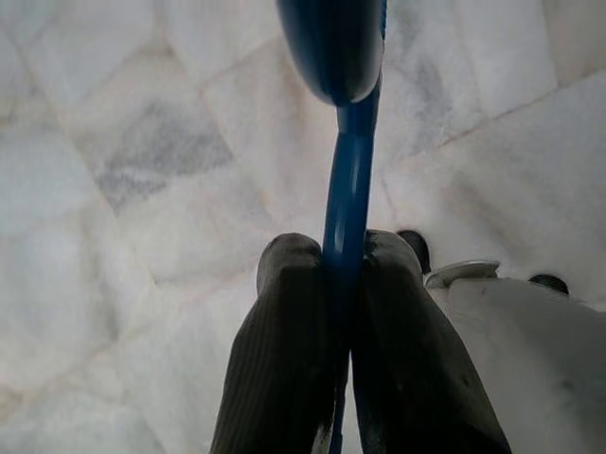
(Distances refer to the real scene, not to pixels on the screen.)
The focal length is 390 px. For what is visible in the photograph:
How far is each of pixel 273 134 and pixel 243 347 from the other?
60.1 cm

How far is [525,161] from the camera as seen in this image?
58.7 centimetres

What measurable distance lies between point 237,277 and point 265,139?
0.25 meters

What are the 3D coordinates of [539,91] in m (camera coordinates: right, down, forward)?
(0.361, -0.206, 0.579)

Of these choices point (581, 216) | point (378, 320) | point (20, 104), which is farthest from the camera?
point (20, 104)

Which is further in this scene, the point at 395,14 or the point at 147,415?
the point at 147,415

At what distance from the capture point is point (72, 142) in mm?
710

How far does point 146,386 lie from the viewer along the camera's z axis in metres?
0.73

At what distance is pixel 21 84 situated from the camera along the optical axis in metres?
0.72

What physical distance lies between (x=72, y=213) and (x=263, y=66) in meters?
0.46

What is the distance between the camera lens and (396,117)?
1.978ft

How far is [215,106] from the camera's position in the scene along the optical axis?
0.65 metres

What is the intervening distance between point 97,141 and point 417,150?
575 millimetres

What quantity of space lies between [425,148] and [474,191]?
0.10 metres

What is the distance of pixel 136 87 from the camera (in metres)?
0.67

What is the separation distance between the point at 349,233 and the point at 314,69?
0.03 metres

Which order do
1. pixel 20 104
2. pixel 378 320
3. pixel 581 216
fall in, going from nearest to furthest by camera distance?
pixel 378 320
pixel 581 216
pixel 20 104

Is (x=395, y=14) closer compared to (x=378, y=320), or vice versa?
(x=378, y=320)

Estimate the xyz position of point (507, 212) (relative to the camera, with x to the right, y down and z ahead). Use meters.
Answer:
(0.321, -0.020, 0.595)

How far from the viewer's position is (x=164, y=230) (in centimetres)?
68.8

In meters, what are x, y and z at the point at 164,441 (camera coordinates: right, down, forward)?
(-0.274, 0.422, 0.731)

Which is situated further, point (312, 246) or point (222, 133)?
point (222, 133)

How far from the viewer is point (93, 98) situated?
694 millimetres
